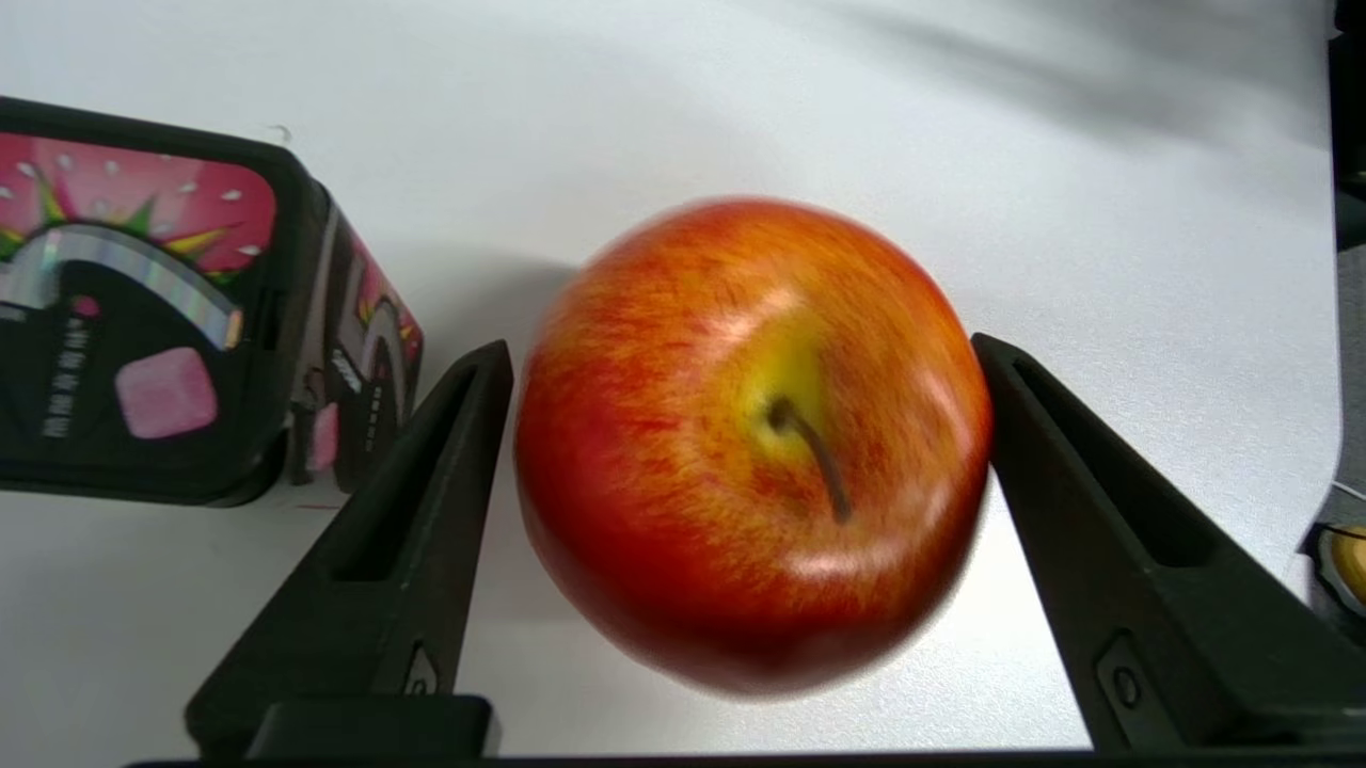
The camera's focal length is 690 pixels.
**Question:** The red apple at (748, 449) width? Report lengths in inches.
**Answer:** About 2.5 inches, judging by the image.

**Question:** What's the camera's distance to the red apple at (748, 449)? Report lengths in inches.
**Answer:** It's 3.6 inches away.

